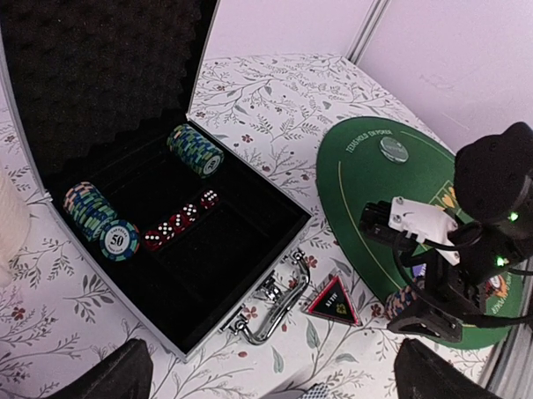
How far is it, along the gripper's heading, from the fingertips to the dark triangular marker? Tell me briefly.

167 mm.

Before grasping the dark triangular marker, does the gripper need to go left?

no

sideways and vertical correction to aim the gripper at the case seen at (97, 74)? Tell me briefly.

Roughly 151 mm to the left and 100 mm up.

What advance is still needed to bring the fingertips level with the case? Tell me briefly.

175 mm.

